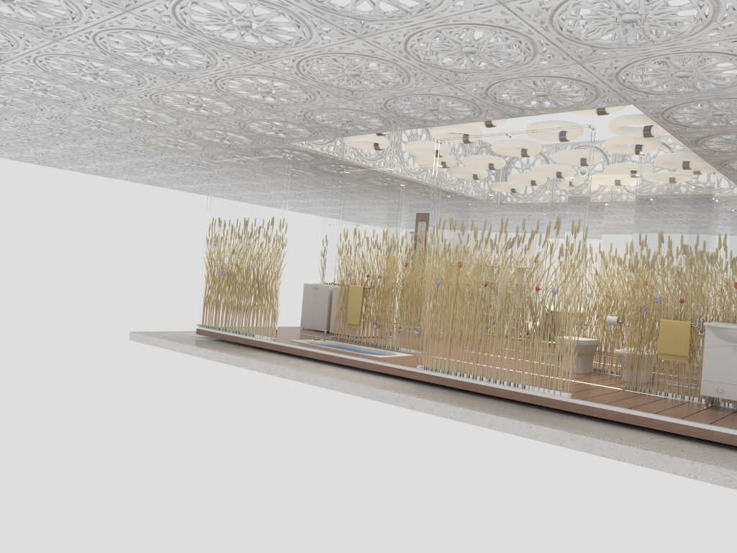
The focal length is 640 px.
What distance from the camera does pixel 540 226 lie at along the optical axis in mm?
6330

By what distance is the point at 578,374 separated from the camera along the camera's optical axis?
8035 millimetres

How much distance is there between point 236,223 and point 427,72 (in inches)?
189

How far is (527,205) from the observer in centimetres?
643

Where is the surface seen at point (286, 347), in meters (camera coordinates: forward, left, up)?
(8.67, 1.12, -0.96)

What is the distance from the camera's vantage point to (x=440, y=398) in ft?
21.0

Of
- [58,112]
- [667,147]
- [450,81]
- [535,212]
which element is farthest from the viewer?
[667,147]

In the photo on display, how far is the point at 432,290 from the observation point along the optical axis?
23.4 feet

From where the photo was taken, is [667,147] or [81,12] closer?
[81,12]

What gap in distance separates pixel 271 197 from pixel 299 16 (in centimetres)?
462

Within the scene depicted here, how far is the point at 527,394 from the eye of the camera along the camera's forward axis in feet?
20.8

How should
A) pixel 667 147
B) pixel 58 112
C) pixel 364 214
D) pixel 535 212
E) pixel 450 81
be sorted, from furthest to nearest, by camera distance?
pixel 667 147 → pixel 364 214 → pixel 58 112 → pixel 535 212 → pixel 450 81

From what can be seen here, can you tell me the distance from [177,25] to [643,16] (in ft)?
13.7

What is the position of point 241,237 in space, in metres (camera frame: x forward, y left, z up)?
(9.41, 1.87, 0.58)

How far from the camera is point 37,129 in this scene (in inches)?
383

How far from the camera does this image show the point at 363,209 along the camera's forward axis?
954cm

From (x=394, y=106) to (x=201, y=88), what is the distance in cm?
201

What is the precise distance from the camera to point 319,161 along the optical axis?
10.3m

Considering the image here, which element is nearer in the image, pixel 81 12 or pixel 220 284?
pixel 81 12

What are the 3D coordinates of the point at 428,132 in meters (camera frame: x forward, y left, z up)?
(11.73, -1.10, 2.64)

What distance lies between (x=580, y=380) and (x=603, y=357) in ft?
3.60

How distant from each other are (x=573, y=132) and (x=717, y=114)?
1334mm

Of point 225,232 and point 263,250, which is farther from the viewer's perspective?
point 225,232
